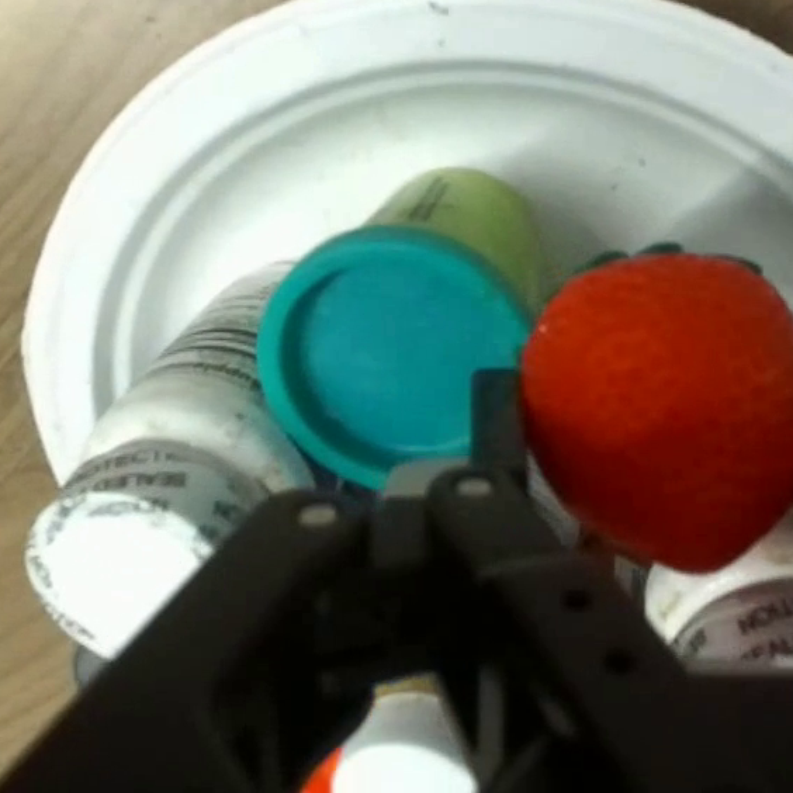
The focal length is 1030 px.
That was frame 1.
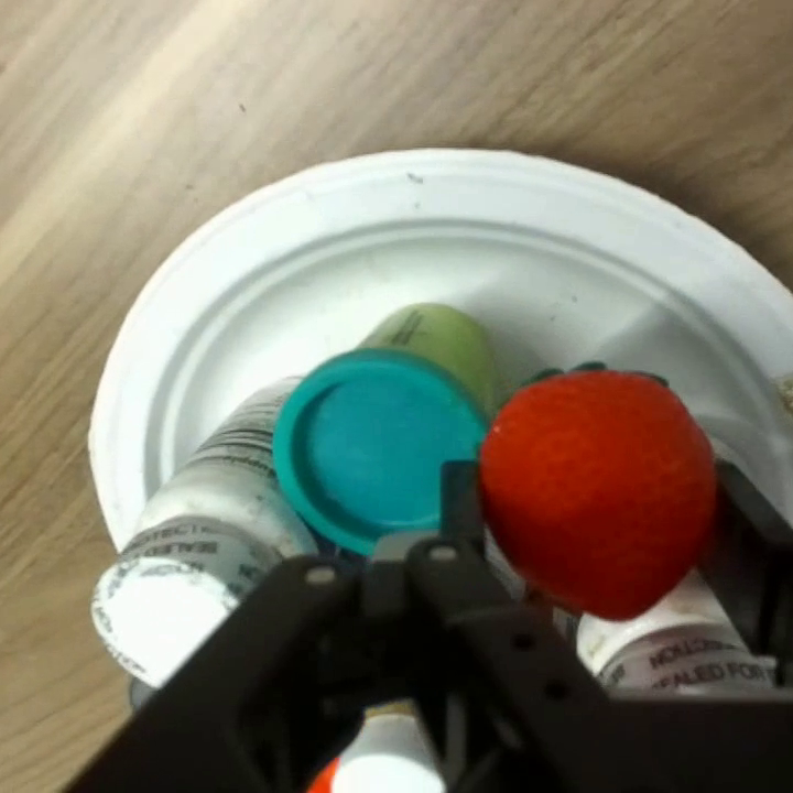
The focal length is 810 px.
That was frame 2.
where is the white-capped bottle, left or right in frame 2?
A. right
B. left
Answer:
B
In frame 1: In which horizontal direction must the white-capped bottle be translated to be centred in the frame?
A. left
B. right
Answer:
B
